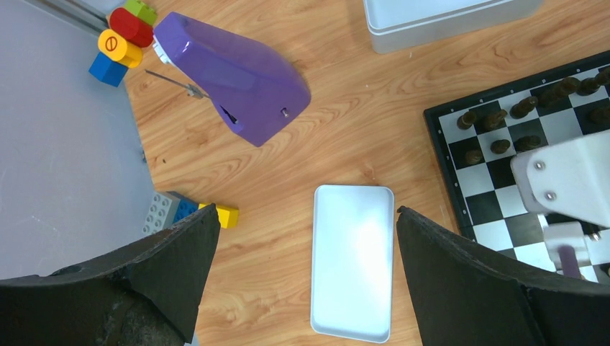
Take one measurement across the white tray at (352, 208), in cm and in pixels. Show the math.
Actual size ≈ 10.1 cm
Edges: (312, 262), (392, 265)
Size in pixels = √((392 - 312)² + (265 - 262)²) = 80 px
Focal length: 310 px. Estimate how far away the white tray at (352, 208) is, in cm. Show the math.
Distance from the camera = focal length · actual size / size in pixels = 310 · 10.1 / 80 = 39.1 cm
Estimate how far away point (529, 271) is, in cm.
7.8
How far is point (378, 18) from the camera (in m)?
0.398
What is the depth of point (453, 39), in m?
0.374
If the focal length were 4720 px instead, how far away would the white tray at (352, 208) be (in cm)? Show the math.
Distance from the camera = focal length · actual size / size in pixels = 4720 · 10.1 / 80 = 595.9 cm
